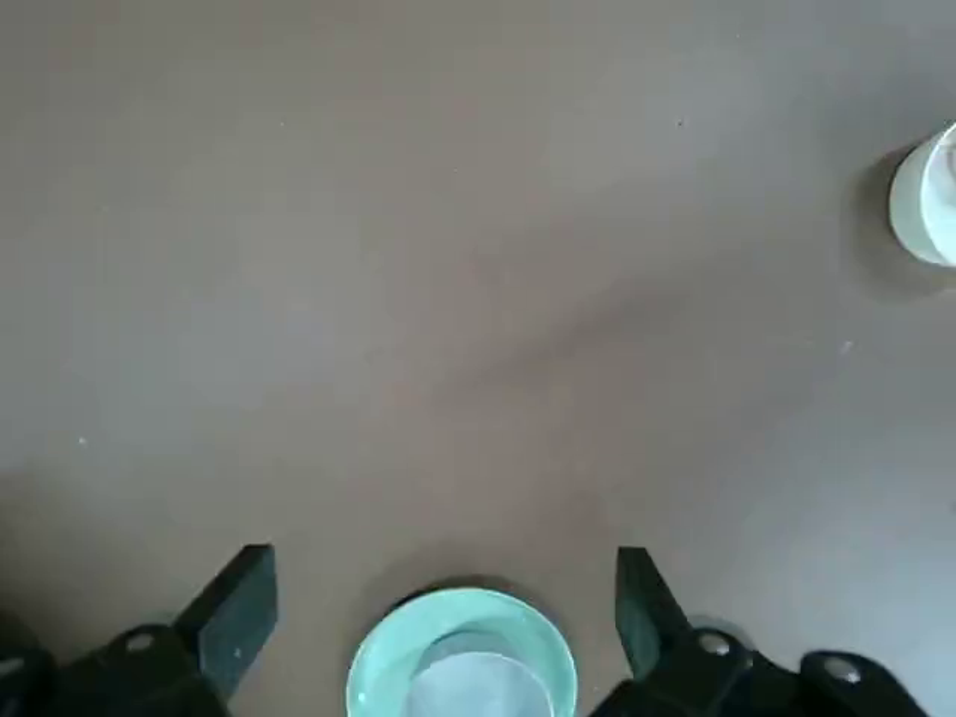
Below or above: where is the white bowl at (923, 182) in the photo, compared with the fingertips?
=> above
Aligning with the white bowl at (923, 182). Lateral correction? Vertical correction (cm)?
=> right 31.7 cm, up 14.8 cm
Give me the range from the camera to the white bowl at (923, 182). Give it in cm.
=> 40.7 cm
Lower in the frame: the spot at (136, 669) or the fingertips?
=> the spot at (136, 669)
